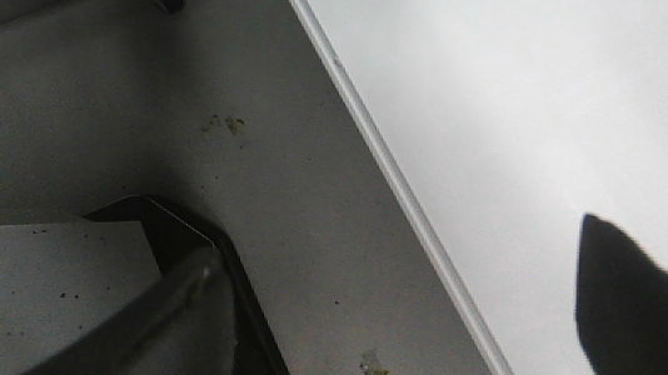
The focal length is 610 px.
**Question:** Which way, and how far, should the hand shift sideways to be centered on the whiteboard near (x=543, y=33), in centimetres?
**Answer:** right 8 centimetres

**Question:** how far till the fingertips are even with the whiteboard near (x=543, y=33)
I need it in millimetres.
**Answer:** around 252 millimetres

